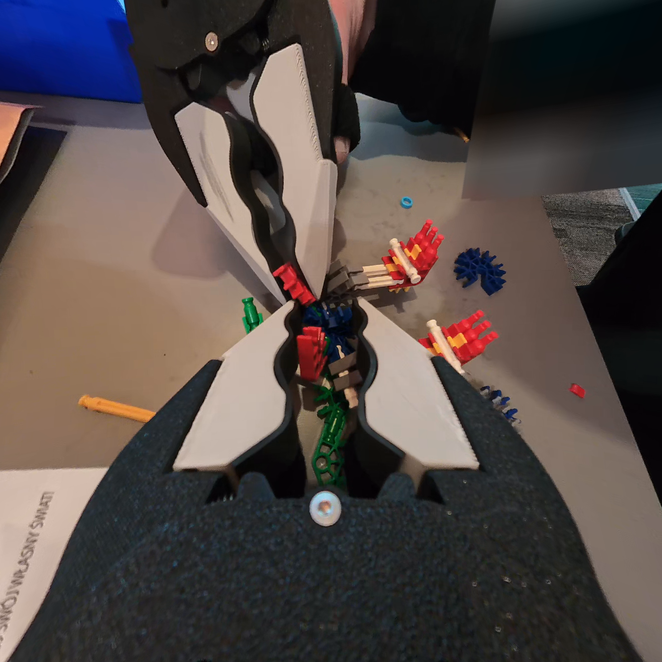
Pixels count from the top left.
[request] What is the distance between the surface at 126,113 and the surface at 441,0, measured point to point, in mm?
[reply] 228 mm
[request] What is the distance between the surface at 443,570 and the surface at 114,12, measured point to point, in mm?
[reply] 294 mm
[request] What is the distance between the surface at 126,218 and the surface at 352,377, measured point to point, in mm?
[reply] 179 mm
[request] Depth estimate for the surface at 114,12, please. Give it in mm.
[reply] 164 mm
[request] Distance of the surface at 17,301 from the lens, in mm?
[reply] 154 mm
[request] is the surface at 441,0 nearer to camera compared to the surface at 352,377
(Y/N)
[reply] N
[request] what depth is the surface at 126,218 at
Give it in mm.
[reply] 182 mm
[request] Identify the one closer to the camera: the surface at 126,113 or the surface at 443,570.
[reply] the surface at 443,570
